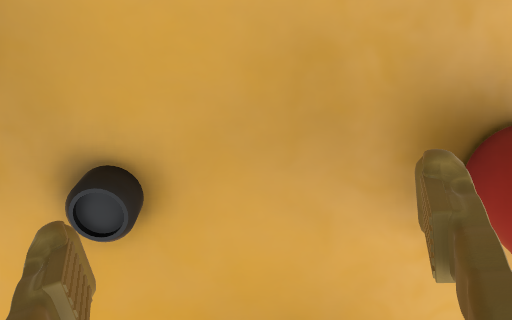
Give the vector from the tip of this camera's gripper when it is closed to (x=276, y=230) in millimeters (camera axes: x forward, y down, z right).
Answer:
(73, 14, 14)

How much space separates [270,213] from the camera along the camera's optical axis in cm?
24.5

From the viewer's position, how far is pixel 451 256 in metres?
0.135

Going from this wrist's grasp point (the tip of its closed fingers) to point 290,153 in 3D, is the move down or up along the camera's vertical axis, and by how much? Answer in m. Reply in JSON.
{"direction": "up", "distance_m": 0.027}

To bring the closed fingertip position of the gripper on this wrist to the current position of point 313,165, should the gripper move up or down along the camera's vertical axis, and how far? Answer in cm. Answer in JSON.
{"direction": "up", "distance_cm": 2.1}

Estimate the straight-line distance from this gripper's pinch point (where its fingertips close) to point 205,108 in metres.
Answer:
0.072

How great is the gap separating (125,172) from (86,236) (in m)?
0.036

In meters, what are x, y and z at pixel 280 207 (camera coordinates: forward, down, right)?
(0.244, 0.025, 0.013)

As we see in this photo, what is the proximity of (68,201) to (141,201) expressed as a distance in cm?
3.5

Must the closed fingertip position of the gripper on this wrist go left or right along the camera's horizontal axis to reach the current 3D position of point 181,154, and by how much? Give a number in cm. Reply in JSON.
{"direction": "left", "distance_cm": 3.5}

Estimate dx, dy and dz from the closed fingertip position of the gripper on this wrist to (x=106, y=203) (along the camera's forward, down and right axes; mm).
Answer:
(45, -3, -69)

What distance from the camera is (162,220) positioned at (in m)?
0.244

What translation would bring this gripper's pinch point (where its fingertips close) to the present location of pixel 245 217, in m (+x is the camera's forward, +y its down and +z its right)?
(0.070, 0.007, -0.003)

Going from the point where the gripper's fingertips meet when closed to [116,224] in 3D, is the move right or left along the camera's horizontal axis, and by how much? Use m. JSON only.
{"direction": "left", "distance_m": 0.066}

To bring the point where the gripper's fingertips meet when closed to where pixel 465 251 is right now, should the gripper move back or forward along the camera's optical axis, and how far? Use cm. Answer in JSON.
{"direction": "back", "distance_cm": 5.9}

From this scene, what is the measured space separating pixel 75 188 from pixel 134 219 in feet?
0.102

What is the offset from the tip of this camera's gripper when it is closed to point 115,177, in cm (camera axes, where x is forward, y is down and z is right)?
(4.7, -1.5, -6.5)

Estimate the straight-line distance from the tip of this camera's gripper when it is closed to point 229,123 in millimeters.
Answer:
67

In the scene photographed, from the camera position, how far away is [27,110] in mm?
221

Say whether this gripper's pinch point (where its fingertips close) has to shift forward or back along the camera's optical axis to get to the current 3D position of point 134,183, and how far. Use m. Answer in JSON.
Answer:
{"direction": "forward", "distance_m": 0.055}
